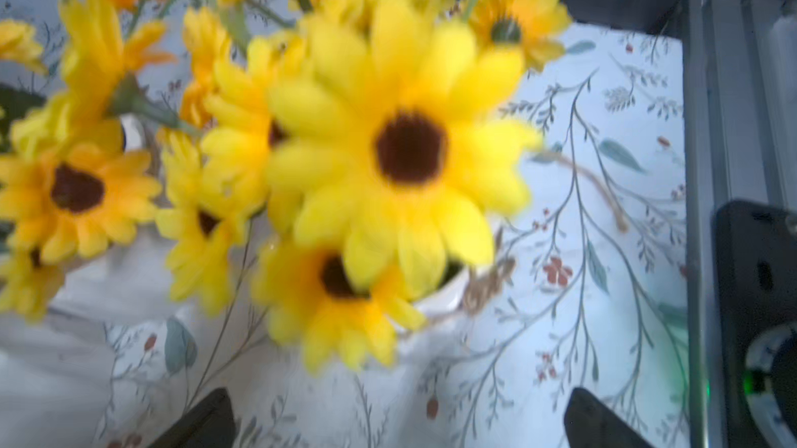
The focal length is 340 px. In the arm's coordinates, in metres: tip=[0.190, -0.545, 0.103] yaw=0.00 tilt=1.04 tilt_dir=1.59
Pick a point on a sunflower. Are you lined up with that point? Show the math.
Sunflower: at (520, 15)
Spot straight below the gripper: (403, 420)
Error right in the image ~ 0.043 m
Error up in the image ~ 0.104 m
Image right, in the arm's axes = (cos(yaw), sin(yaw)) = (cos(0.00), sin(0.00)) = (1.000, 0.000)
Image up, in the arm's axes = (-sin(yaw), cos(yaw)) = (0.000, 1.000)
Move = error right * image right + error up * image up = 0.043 * (1.000, 0.000) + 0.104 * (0.000, 1.000) = (0.043, 0.104) m
Target = tip + move = (0.190, -0.545) + (0.043, 0.104) = (0.233, -0.441) m
Distance to move = sqrt(0.043**2 + 0.104**2) = 0.113 m
Lined up (within 0.02 m)? 0.113 >= 0.02, so no
